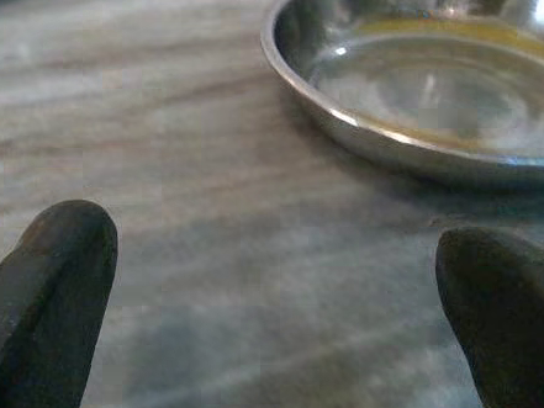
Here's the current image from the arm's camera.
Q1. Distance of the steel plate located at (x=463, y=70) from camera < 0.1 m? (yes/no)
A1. No.

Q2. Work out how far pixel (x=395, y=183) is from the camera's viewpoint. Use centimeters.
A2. 17.3 cm.

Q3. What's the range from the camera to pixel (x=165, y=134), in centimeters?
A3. 19.0 cm.

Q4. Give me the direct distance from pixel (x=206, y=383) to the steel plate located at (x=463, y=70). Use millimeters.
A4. 175 mm.

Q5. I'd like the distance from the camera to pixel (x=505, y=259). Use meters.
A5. 0.083 m.

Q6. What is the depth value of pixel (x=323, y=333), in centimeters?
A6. 13.0 cm.

